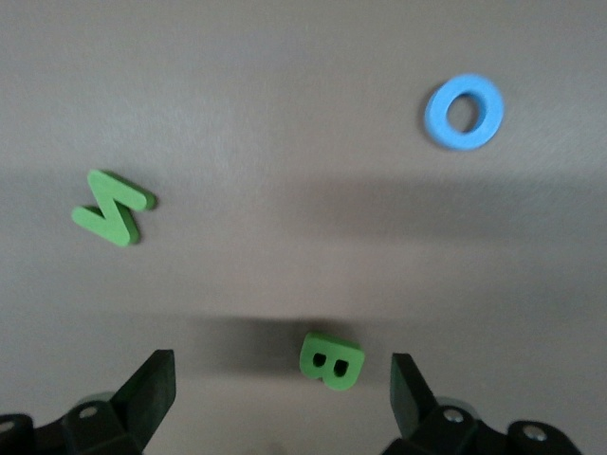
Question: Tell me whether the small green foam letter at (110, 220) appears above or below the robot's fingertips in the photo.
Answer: above

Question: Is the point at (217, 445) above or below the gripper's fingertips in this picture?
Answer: below

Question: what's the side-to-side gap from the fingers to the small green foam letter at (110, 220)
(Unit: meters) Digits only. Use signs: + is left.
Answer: 0.086

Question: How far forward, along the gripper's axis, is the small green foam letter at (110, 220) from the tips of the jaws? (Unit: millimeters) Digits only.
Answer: 21

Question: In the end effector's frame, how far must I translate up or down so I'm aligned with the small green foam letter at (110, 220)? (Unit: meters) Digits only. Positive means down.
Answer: -0.066

